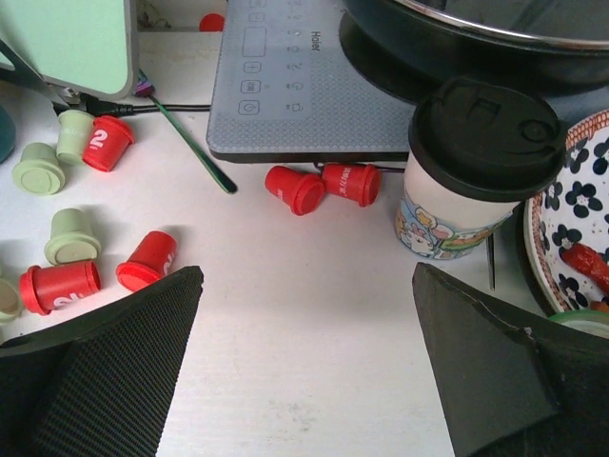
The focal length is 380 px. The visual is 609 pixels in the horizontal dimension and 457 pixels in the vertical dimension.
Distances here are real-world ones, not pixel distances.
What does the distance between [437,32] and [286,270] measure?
0.191 metres

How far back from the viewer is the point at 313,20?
0.373 metres

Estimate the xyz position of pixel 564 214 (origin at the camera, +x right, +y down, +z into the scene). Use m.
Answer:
(0.186, -0.012, 0.268)

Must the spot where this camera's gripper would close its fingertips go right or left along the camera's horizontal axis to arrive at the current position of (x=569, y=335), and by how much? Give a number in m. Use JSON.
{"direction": "right", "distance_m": 0.060}

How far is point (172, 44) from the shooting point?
43.0 centimetres

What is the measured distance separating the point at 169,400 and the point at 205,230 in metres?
0.199

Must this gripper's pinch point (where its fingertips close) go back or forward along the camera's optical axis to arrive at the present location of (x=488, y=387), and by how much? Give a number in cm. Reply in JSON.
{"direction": "back", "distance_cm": 6.2}

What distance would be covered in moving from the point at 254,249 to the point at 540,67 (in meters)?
0.228

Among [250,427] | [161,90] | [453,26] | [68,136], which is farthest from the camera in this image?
[161,90]

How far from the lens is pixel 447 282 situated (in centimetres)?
11.9

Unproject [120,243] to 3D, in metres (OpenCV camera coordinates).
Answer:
(-0.152, 0.010, 0.302)

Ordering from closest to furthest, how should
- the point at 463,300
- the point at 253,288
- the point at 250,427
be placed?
the point at 463,300 → the point at 250,427 → the point at 253,288

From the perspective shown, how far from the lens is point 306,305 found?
0.914 ft

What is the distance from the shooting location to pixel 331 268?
0.961 ft

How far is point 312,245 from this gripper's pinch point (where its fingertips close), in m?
0.154

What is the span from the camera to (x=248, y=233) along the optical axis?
0.308m

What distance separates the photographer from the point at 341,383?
0.827 feet

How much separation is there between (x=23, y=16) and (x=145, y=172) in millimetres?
155

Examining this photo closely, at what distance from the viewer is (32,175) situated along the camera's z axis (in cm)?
30.5

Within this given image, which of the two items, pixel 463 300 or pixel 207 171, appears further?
pixel 207 171

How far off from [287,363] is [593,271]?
0.696ft

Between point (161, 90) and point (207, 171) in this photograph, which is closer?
point (207, 171)

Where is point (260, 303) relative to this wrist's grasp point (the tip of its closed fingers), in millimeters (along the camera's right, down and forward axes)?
(-29, 36, 130)

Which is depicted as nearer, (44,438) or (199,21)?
(44,438)

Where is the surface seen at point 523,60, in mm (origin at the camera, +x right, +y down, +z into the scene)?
(128, -101, 219)

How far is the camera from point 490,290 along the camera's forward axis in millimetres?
284

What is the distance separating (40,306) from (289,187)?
0.194 metres
